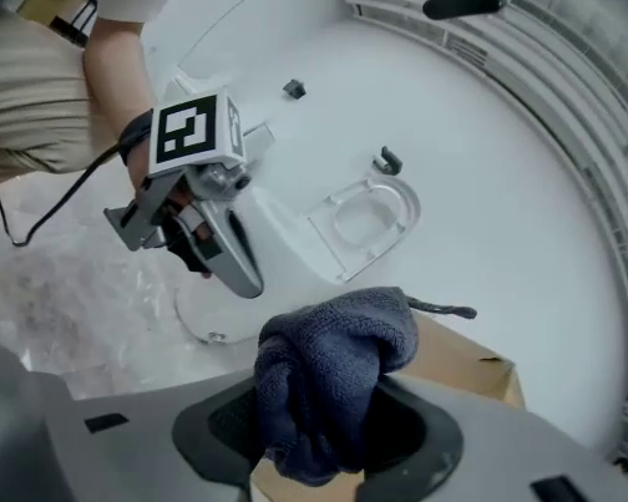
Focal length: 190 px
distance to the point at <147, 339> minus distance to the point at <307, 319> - 28.0 cm
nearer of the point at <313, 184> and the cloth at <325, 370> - The cloth at <325, 370>
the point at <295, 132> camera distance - 132.0 cm
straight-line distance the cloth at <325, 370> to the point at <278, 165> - 144.7 cm
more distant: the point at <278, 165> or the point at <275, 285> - The point at <278, 165>
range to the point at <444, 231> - 96.5 cm
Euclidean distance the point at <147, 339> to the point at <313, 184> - 116.1 cm
